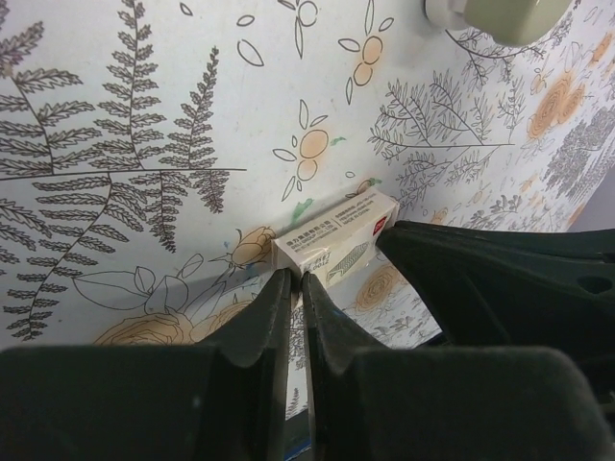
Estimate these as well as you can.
(1) distance from camera to the staple box at pixel (336, 234)? In metres, please.
Solution: 0.149
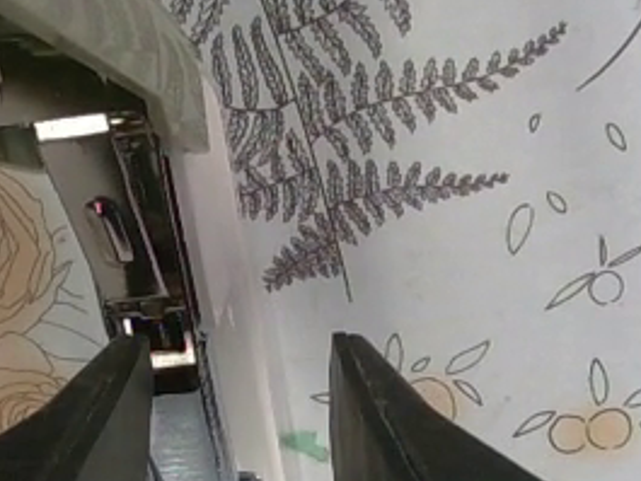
(2) distance from camera to the metal magazine at pixel (177, 443)? In metres, please.
Solution: 0.168
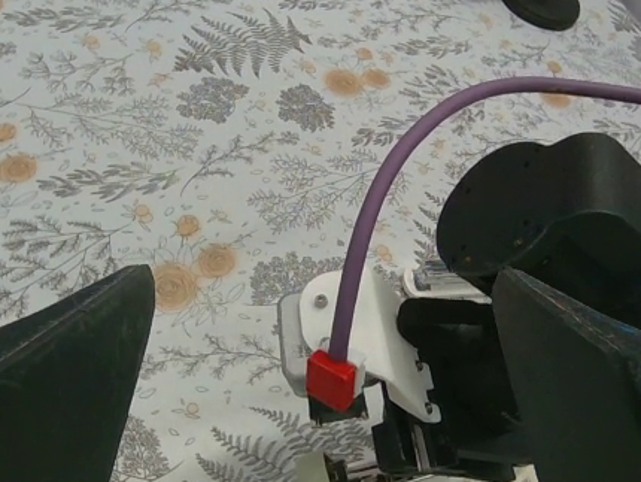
(3) distance from camera to the point at (6, 308)? In metres, please.
Solution: 0.409
